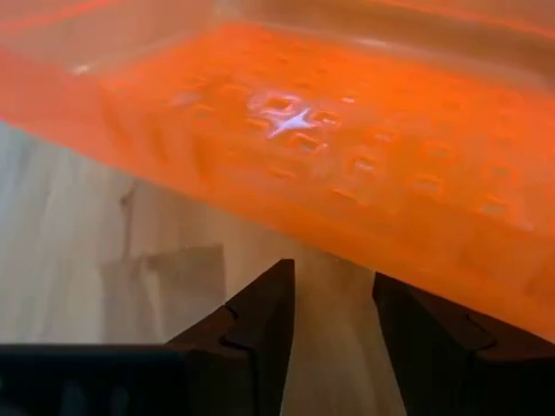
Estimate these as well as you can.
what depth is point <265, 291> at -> 8.2 cm.
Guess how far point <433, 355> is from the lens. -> 6.8 cm.
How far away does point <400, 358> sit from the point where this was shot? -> 8.5 cm.
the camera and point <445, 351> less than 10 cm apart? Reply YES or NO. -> YES.
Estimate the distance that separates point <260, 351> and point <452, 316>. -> 3.6 cm.
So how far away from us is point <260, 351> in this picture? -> 6.1 cm.
